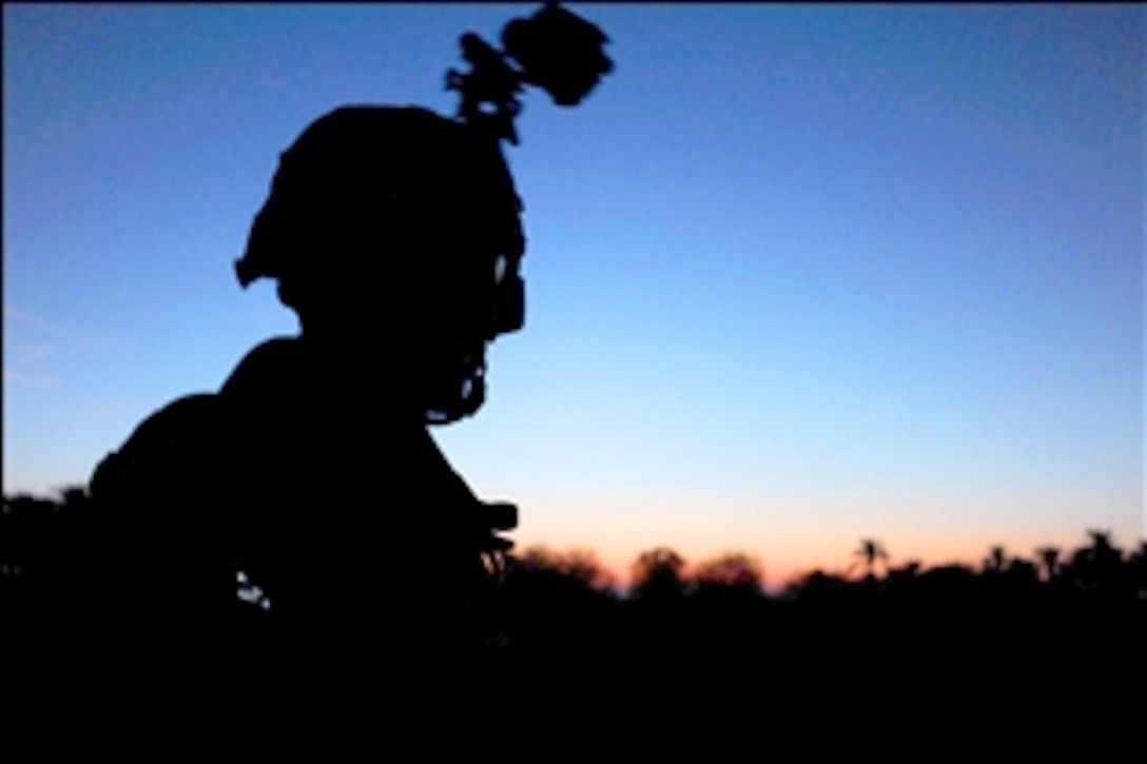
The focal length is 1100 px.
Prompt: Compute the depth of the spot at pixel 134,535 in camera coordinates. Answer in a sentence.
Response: The distance from the camera to the spot at pixel 134,535 comes out to 82.9 cm.

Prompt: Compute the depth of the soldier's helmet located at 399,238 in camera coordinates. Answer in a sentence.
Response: The distance from the camera to the soldier's helmet located at 399,238 comes out to 98.4 cm.

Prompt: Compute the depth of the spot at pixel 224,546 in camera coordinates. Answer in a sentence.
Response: The distance from the camera to the spot at pixel 224,546 comes out to 86.0 cm.

